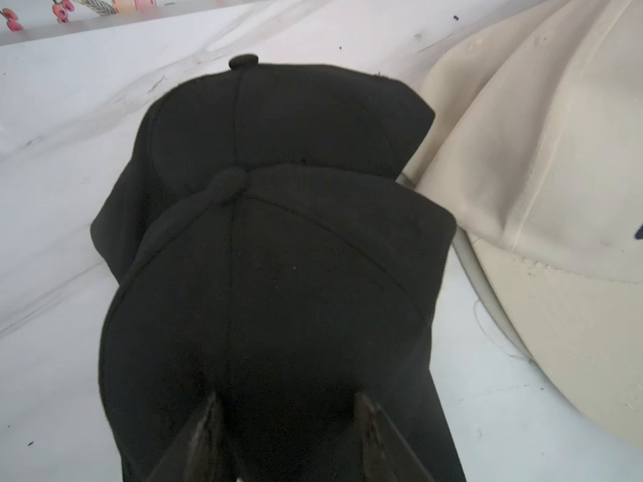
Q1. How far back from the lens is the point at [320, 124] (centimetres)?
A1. 12.6

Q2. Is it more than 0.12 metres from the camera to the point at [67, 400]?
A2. Yes

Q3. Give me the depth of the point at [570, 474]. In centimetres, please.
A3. 17.2

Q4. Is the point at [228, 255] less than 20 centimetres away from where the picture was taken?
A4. Yes

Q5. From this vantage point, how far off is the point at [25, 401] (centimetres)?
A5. 17.1

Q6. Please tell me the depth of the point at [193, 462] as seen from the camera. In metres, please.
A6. 0.066

